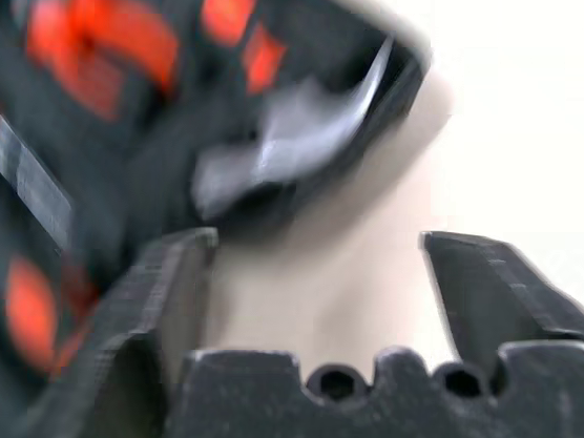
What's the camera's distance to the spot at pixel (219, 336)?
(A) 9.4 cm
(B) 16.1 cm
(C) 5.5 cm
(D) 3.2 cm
(B)
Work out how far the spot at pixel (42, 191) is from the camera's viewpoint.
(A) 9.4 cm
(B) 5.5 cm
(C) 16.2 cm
(C)
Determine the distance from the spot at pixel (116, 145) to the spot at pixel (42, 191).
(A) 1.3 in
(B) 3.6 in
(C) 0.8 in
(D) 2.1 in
(A)
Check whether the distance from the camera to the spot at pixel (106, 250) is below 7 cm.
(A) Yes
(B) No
(B)
